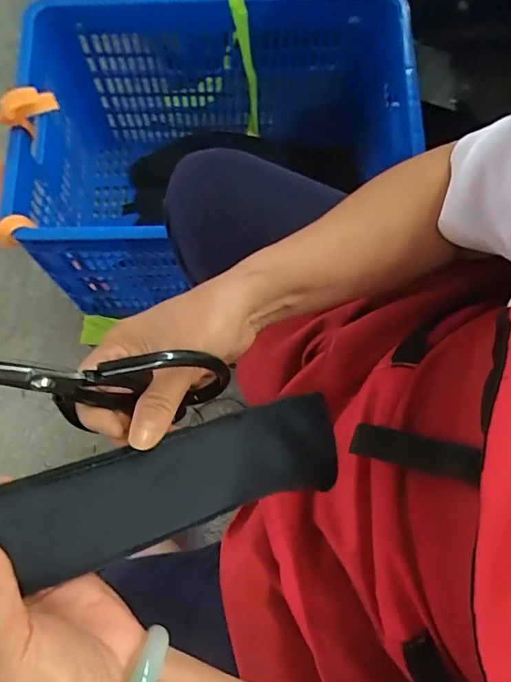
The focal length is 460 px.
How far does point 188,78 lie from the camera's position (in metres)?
0.868

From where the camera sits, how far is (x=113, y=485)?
0.247 meters

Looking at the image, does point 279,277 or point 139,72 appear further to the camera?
point 139,72

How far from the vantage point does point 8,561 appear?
0.211 m

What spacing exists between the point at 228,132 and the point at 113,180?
25.9 cm

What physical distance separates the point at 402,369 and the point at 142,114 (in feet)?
2.627

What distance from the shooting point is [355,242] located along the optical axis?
35.3cm

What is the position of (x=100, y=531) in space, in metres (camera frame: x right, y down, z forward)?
(-0.084, 0.103, 0.239)

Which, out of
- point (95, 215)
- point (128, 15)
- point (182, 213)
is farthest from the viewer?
point (95, 215)

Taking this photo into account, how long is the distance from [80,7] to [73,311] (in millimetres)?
483

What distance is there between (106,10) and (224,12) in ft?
0.585

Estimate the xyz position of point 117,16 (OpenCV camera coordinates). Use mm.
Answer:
(-214, -496, 748)

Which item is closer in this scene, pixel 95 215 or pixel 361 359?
pixel 361 359

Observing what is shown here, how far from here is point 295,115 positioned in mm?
932

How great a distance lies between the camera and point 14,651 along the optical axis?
0.193 m

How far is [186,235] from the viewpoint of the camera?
20.26 inches

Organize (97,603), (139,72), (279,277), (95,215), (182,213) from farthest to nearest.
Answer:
1. (95,215)
2. (139,72)
3. (182,213)
4. (279,277)
5. (97,603)

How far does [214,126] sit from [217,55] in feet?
0.481

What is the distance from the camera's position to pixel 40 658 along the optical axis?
7.70 inches

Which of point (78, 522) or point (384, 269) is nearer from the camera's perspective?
point (78, 522)

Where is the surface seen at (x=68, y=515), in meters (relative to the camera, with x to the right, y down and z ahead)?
(-0.097, 0.091, 0.229)

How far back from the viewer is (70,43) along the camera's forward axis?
0.776 metres
